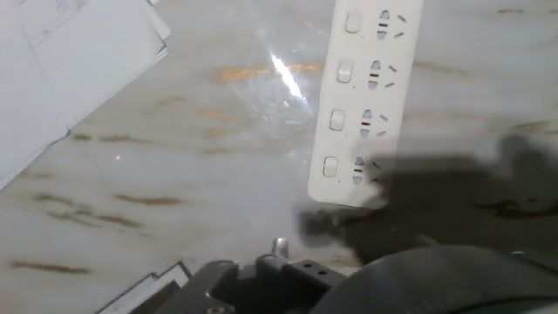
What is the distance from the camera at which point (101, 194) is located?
0.402 m

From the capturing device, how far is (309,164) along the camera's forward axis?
38.0 centimetres

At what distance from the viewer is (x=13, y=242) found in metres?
0.416

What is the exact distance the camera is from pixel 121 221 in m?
0.403

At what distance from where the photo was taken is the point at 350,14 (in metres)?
0.338

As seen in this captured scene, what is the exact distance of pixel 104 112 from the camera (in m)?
0.394

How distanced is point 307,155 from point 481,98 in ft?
0.547

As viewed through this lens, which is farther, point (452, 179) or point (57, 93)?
point (57, 93)

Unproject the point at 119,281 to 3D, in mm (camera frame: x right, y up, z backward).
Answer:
(-170, -126, -409)

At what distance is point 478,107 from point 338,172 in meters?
0.142

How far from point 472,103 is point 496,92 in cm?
2.2

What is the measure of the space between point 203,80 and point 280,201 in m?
0.140

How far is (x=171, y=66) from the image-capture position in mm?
385

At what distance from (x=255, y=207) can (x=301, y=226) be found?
4.9cm

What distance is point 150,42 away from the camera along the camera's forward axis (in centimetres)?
38.3

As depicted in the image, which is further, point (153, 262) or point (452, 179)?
point (153, 262)

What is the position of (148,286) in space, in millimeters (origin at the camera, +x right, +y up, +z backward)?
(-139, -130, -404)

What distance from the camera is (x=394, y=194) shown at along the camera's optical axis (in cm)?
37.5

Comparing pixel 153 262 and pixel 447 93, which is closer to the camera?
pixel 447 93

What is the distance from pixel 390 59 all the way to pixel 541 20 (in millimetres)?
143

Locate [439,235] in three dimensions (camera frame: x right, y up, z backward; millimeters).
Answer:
(147, -73, -375)
